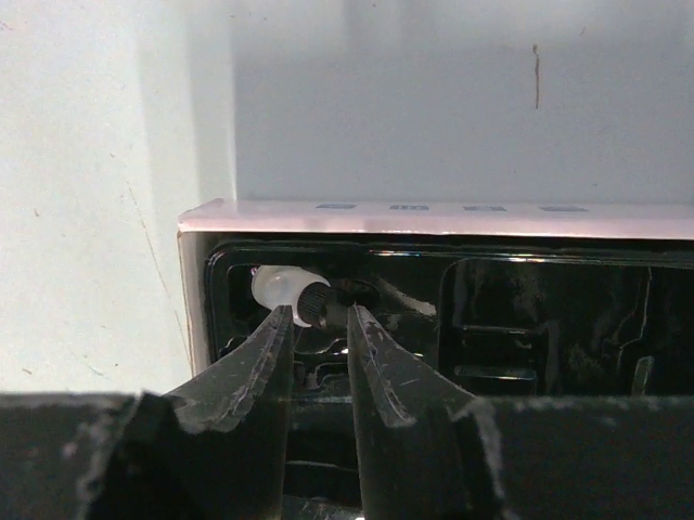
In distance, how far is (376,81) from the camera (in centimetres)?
21.3

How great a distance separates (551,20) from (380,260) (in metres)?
0.124

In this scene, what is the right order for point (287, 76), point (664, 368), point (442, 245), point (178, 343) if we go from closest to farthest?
point (442, 245) → point (664, 368) → point (287, 76) → point (178, 343)

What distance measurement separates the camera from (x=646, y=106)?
0.650ft

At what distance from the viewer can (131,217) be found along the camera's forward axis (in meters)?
0.249

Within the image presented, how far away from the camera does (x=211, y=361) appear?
0.199 m

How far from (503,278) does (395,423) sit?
0.514 feet

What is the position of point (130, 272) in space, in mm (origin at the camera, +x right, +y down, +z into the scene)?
(-123, 7, 258)

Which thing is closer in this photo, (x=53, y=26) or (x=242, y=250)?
(x=242, y=250)

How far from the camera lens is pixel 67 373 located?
0.283m

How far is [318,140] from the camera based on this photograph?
223 millimetres

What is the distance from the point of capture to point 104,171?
0.245m

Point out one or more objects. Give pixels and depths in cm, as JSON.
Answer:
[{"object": "insert", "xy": [574, 293], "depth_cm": 20.3}]

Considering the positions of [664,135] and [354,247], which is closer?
[354,247]

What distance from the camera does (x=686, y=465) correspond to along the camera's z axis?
3.3 cm

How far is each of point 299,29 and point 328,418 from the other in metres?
0.175

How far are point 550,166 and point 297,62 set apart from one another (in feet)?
0.405

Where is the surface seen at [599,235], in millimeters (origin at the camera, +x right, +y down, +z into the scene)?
(82, -8, 156)
